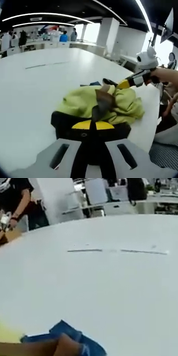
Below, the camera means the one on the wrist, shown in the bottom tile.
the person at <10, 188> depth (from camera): 135 cm
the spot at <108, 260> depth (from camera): 39 cm
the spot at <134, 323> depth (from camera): 19 cm
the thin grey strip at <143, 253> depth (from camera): 39 cm
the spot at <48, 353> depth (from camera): 13 cm
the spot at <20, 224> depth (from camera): 142 cm
